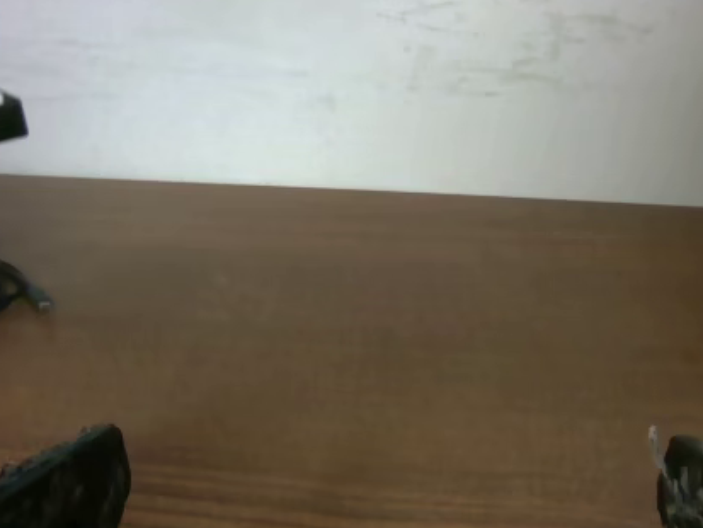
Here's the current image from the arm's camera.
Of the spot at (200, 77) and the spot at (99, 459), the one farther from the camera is the spot at (200, 77).
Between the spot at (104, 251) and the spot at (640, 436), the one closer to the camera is the spot at (640, 436).
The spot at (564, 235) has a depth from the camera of 53.3cm.
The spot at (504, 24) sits 52.7cm from the camera.
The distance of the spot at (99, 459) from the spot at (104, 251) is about 46.0cm.
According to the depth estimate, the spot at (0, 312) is 43.0cm from the camera.
